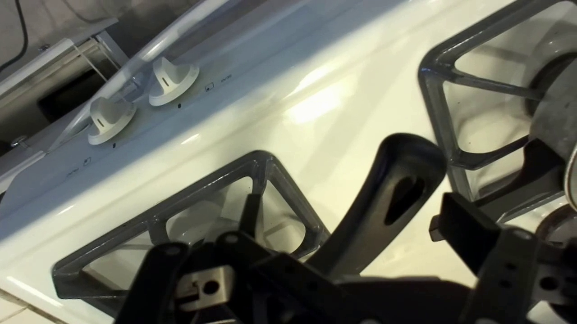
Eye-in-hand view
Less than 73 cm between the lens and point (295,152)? yes
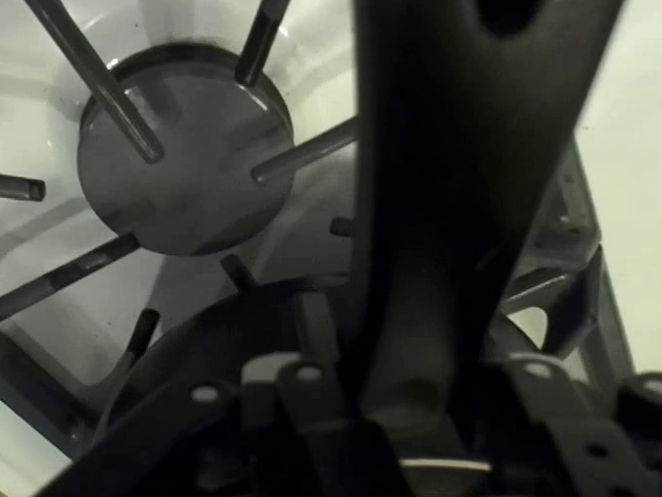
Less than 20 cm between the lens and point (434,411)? yes
